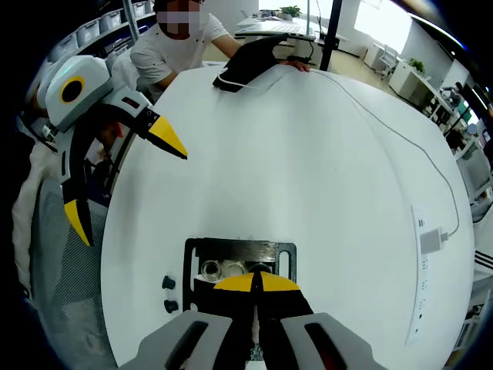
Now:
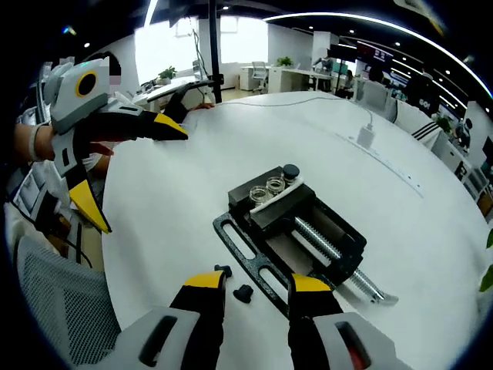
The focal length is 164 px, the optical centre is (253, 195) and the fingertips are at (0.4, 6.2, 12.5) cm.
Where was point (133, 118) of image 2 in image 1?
[130, 117]
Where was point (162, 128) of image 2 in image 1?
[158, 139]
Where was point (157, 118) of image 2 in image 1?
[154, 126]
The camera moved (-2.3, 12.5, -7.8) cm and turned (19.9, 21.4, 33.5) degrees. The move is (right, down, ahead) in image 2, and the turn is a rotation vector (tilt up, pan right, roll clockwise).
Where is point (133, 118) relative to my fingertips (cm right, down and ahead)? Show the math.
Match in image 1: (130, 117)
Lens distortion: too large to triangulate
Depth by eye ≈ 13.3 cm
Right of the camera ≈ -13.6 cm
Down from the camera ≈ -8.8 cm
From the fingertips = (right, down, depth) − fingertips = (-13.6, -8.8, 13.3) − (0.4, 6.2, 12.5) = (-14.0, -15.0, 0.8) cm
Is that point where the fingertips would close? no
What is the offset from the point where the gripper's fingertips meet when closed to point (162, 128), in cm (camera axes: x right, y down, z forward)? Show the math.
Match in image 1: (158, 139)
Lens distortion: too large to triangulate
Depth by eye ≈ 15.4 cm
Right of the camera ≈ -10.3 cm
Down from the camera ≈ -7.6 cm
From the fingertips = (right, down, depth) − fingertips = (-10.3, -7.6, 15.4) − (0.4, 6.2, 12.5) = (-10.7, -13.8, 2.9) cm
Is that point where the fingertips would close? no
